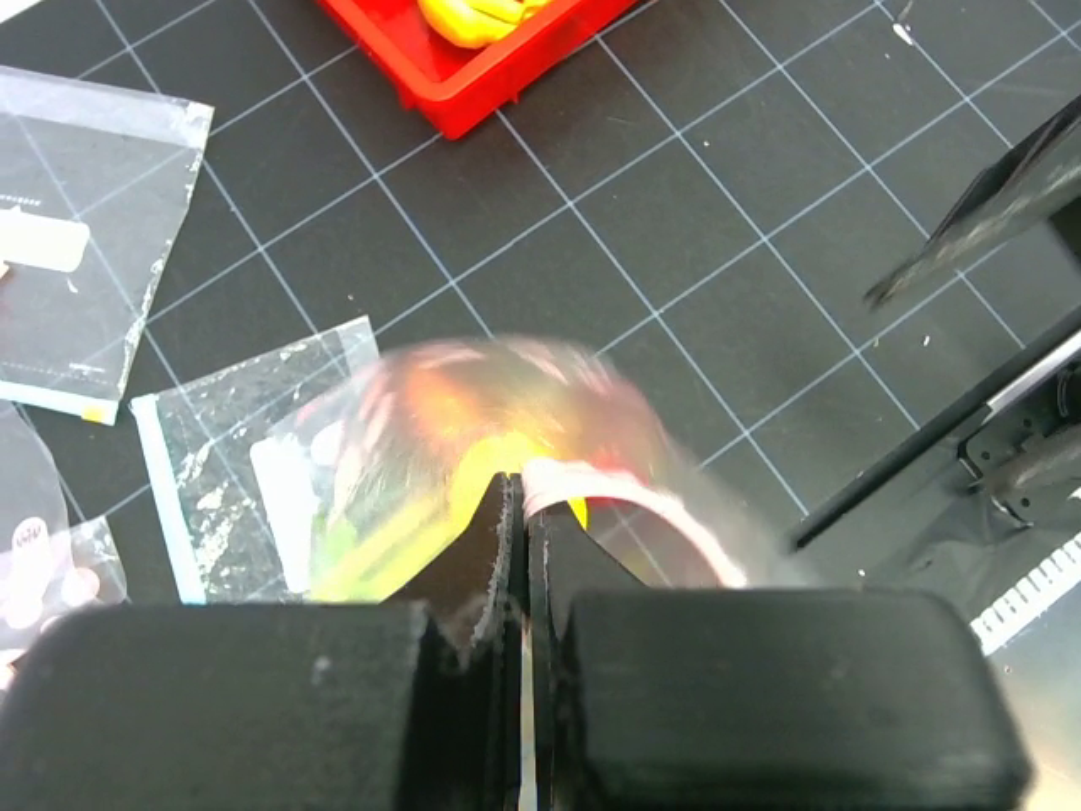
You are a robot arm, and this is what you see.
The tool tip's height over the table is 317 mm.
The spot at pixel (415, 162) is 0 mm above the table.
